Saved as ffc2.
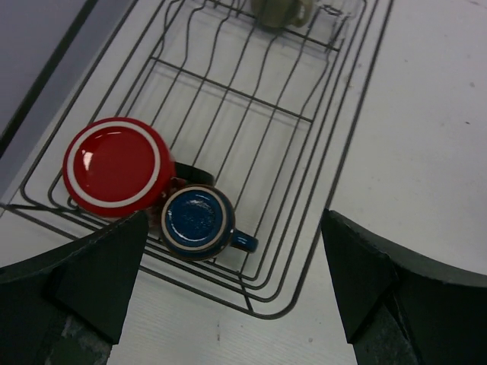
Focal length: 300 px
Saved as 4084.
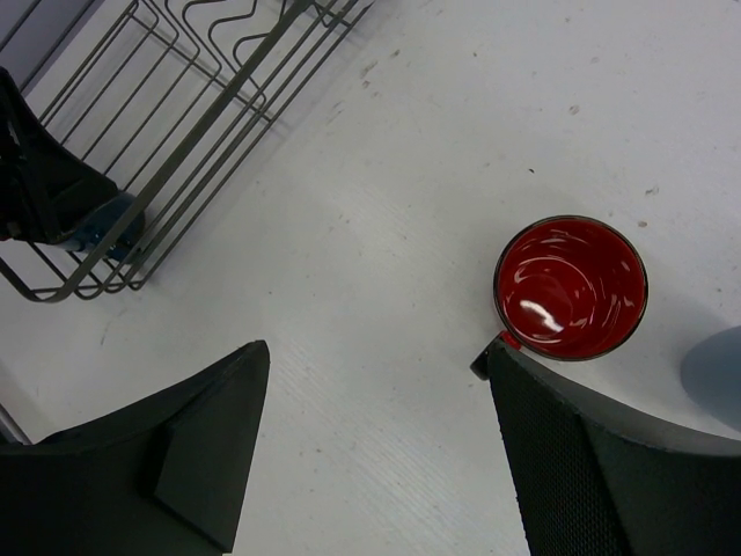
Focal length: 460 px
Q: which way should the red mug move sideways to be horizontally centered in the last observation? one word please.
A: left
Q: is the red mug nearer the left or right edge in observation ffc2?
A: left
